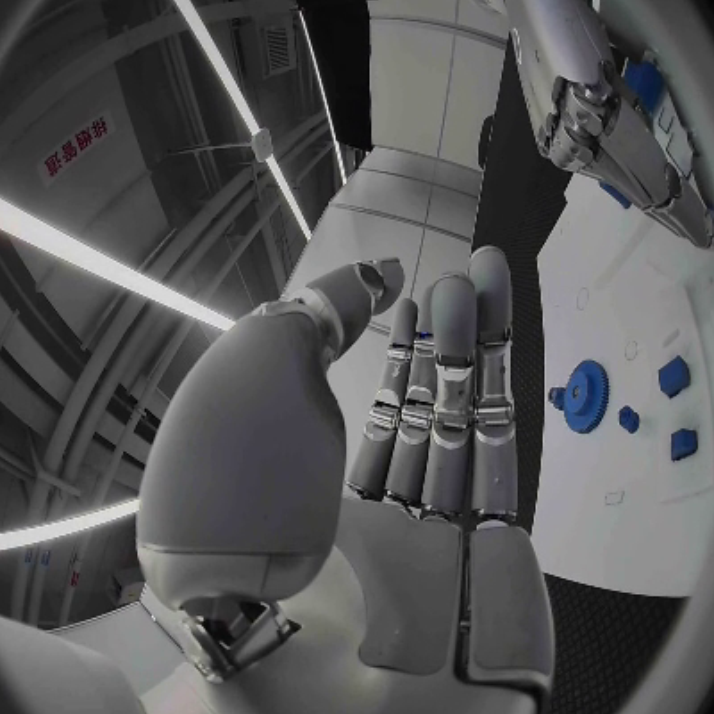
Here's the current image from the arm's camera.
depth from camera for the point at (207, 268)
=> 2.21 meters
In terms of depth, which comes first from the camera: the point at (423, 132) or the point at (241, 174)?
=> the point at (423, 132)
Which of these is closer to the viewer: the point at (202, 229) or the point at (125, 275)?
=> the point at (125, 275)
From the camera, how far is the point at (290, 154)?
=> 2.83 meters
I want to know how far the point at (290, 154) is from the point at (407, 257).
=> 2.45 meters
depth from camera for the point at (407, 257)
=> 1.60 meters
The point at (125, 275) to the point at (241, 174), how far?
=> 1.74 meters
